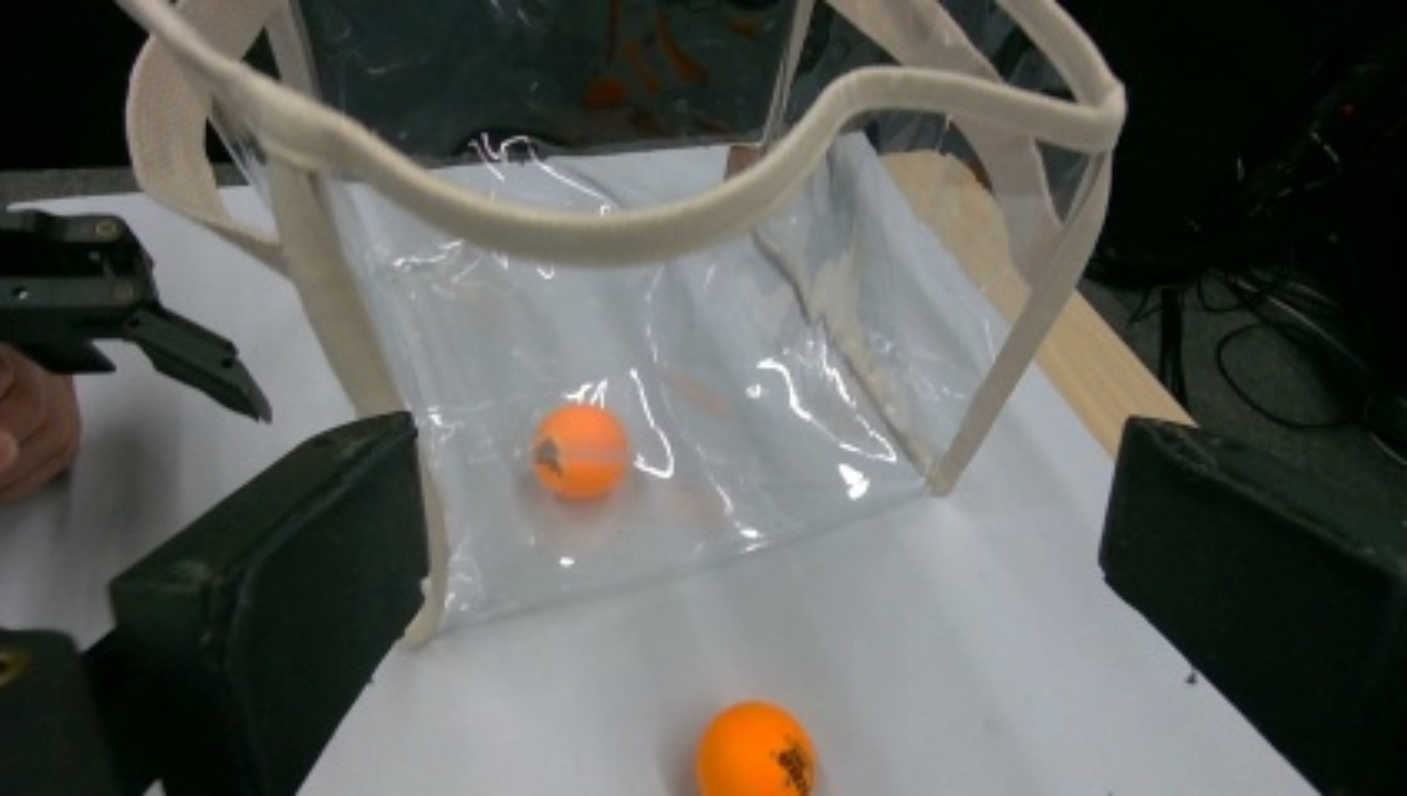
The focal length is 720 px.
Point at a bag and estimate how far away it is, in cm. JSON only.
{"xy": [721, 220], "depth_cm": 12.5}
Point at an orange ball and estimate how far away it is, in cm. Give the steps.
Position in the image: (754, 747)
Edges: (698, 749), (811, 749)
Apparent span = 811 - 698 = 113 px
True span ~ 3.7 cm
Distance = focal length * true span / apparent span = 720 * 3.7 / 113 = 23.6 cm
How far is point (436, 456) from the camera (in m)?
0.315
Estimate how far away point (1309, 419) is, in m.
1.335
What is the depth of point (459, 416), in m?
0.328
